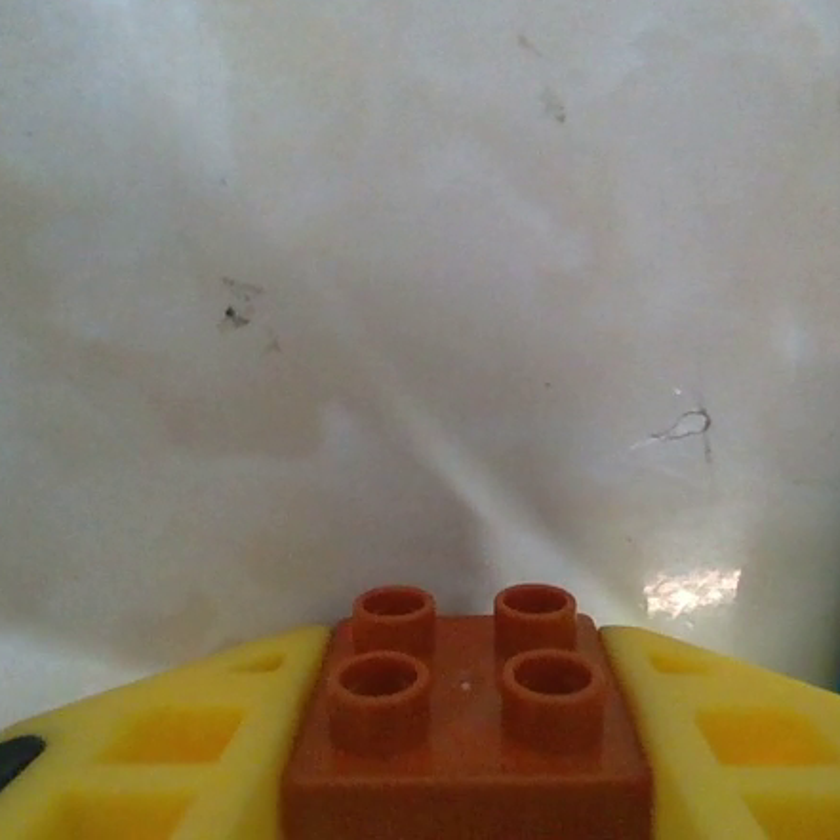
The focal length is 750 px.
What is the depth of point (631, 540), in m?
0.10
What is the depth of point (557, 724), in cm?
6.6
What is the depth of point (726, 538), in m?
0.10
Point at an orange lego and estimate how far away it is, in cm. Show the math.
Location: (480, 724)
Edge pixels: (305, 712), (627, 712)
Span in the image = 627 − 305 = 322 px
True span ≈ 3.2 cm
Distance = focal length × true span / span in the image = 750 × 3.2 / 322 = 7.5 cm
